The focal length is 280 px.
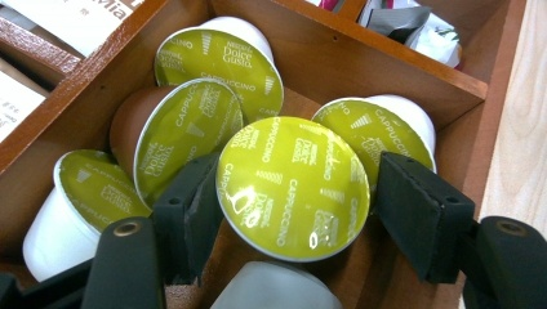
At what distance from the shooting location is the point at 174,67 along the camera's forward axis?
110mm

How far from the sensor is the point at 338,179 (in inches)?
3.22

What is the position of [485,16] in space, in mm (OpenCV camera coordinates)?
(99, -65, 130)

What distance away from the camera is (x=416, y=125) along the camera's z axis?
103 millimetres

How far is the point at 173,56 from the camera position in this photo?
0.348ft

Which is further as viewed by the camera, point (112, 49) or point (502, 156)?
point (502, 156)

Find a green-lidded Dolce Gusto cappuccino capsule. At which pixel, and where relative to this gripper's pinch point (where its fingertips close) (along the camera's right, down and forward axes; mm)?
(293,188), offset (-4, 2, -35)

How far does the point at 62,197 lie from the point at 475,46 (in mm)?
170

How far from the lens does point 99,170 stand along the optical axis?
0.093 m

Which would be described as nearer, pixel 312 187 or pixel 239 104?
pixel 312 187

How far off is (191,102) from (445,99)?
3.72 inches

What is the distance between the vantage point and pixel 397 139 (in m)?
0.086

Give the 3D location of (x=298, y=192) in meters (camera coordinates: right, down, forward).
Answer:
(0.007, 0.011, 0.078)

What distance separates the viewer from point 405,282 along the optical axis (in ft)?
0.305

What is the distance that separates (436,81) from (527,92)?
11.3 cm

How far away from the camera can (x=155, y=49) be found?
10.7 centimetres

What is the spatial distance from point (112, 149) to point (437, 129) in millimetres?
130
